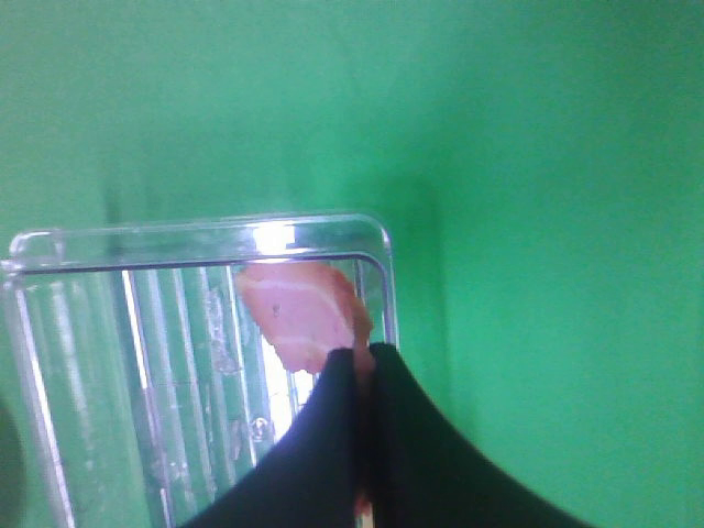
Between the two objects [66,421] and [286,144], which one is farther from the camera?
[66,421]

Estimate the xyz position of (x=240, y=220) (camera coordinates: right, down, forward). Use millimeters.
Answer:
(-45, -10, 221)

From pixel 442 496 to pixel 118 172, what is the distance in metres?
0.199

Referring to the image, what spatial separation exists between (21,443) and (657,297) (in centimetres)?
28.7

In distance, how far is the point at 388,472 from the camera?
0.269ft

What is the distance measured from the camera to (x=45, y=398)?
0.844ft

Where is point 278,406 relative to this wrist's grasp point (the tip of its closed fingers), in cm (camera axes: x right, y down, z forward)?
(-3.2, 3.9, 11.9)

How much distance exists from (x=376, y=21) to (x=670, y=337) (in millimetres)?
158

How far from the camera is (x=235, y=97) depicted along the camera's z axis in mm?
209

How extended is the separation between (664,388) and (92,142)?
24.3cm

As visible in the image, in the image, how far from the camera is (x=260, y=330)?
23.0 centimetres

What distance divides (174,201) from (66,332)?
82mm

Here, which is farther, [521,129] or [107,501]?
[107,501]

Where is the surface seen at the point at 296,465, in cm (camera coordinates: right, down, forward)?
(-0.7, 3.0, 7.5)

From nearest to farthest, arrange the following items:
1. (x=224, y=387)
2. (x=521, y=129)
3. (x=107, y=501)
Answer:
(x=521, y=129)
(x=224, y=387)
(x=107, y=501)

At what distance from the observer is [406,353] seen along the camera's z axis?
0.737 feet

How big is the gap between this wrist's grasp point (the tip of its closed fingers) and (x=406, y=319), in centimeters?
10.3

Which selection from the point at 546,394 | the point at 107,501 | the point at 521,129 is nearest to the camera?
the point at 521,129

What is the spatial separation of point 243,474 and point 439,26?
0.669 feet

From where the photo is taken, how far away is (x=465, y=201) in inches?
8.11

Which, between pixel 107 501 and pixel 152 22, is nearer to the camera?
pixel 152 22

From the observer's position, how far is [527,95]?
0.634 ft

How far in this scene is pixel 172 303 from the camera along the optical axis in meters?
0.235

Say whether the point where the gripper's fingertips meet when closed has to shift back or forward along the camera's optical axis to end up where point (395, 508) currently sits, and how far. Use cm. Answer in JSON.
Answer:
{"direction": "back", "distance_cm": 4.8}

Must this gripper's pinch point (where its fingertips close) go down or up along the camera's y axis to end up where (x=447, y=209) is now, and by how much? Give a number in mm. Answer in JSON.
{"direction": "up", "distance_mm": 44}

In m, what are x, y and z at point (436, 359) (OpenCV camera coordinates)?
(0.034, 0.046, 0.223)

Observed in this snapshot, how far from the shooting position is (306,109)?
0.206 m
